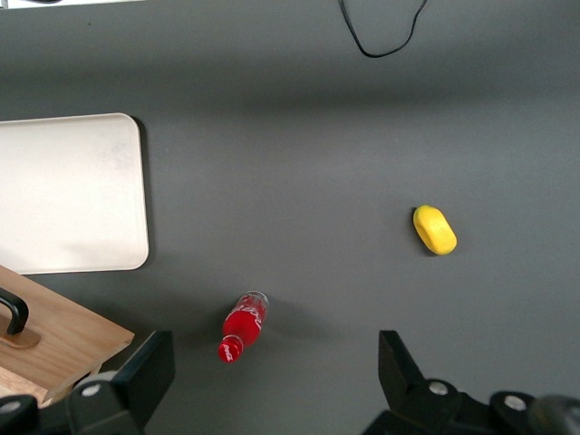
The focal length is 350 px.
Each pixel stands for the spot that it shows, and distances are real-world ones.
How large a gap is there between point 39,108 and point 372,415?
2.604 feet

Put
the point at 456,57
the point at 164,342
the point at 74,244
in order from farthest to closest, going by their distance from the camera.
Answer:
the point at 74,244
the point at 456,57
the point at 164,342

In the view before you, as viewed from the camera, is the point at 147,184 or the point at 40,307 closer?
the point at 40,307

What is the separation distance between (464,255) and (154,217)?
0.534 m

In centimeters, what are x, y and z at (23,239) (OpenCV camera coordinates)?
(-48.5, 3.9, 61.8)

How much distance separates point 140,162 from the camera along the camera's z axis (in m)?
0.600

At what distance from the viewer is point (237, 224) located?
1.968 ft

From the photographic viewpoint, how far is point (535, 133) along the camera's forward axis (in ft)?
1.867

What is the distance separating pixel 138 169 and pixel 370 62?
432 millimetres

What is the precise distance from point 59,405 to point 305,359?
0.553 m

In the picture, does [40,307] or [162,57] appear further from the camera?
[162,57]

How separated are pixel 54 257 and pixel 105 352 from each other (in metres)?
0.319

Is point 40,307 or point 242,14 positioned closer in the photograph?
point 40,307

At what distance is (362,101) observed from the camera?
22.76 inches

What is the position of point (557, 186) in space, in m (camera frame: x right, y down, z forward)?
(0.436, -0.052, 0.573)

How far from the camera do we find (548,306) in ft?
1.920

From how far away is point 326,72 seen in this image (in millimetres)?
578

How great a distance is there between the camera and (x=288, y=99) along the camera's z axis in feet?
1.913

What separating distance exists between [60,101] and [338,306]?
60.0 centimetres

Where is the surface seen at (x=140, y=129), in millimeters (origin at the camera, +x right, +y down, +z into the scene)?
(-264, -153, 597)

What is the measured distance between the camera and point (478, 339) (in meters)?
0.593

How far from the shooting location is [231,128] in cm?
59.0

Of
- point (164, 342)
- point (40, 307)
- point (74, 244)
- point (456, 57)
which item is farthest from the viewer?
point (74, 244)
